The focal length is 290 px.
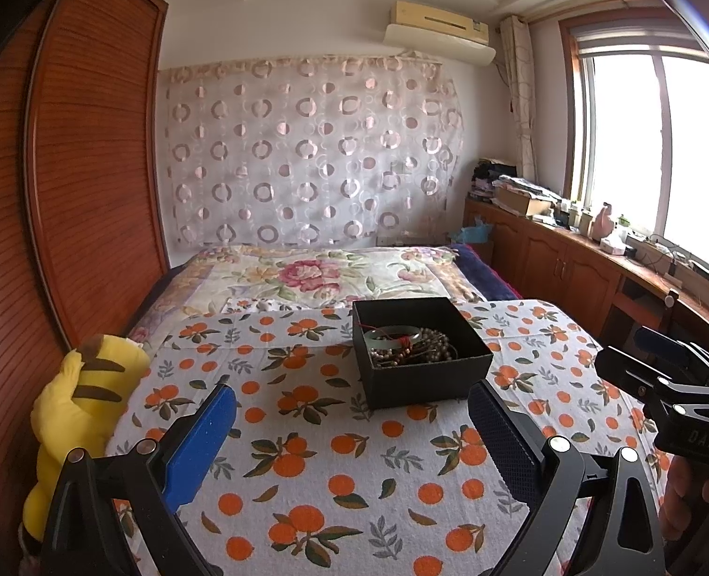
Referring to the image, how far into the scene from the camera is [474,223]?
211.8cm

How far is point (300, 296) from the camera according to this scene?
1.06 metres

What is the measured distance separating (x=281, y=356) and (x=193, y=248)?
6.902 feet

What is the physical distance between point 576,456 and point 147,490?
107 millimetres

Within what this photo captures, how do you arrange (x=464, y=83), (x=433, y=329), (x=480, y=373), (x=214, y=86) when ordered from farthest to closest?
1. (x=464, y=83)
2. (x=214, y=86)
3. (x=433, y=329)
4. (x=480, y=373)

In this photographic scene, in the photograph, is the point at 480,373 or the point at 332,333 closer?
the point at 480,373

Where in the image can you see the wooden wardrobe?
(71, 195)

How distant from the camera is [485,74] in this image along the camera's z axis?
175.6 centimetres

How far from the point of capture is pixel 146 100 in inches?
30.88

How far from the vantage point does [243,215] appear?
201.8cm

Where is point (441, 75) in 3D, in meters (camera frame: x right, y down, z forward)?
(0.672, -1.671, 1.741)

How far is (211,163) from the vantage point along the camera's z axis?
180.3cm

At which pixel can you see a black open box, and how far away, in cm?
(429, 374), 25.6 cm

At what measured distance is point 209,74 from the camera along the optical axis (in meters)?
1.50

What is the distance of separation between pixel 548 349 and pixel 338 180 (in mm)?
1941

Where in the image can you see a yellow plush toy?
(76,407)

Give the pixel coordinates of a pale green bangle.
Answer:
[399,331]

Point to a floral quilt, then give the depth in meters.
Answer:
(330, 275), 1.215 meters

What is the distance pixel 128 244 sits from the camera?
0.84 meters

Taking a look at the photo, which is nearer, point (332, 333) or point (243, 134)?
point (332, 333)

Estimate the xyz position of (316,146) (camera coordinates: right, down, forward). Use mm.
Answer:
(-271, -1020, 1897)

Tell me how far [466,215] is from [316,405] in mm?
2306
